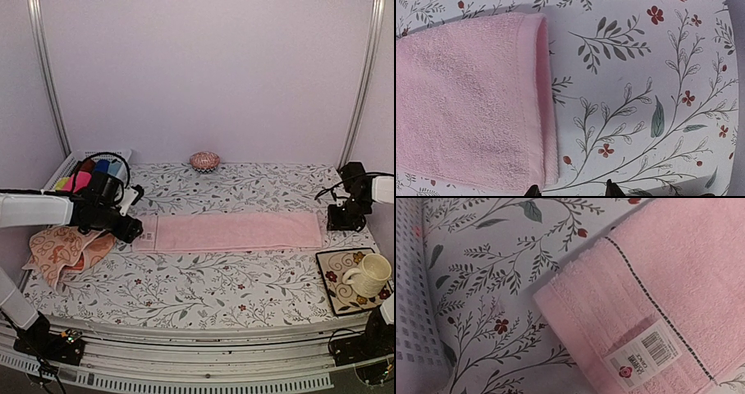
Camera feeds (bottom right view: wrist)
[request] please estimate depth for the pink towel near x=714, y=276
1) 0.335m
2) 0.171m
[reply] 2
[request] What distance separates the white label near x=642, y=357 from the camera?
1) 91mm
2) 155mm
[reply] 2
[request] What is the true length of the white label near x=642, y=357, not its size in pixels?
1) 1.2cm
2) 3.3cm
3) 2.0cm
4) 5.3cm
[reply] 4
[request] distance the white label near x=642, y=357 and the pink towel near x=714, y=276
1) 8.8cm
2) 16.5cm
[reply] 1
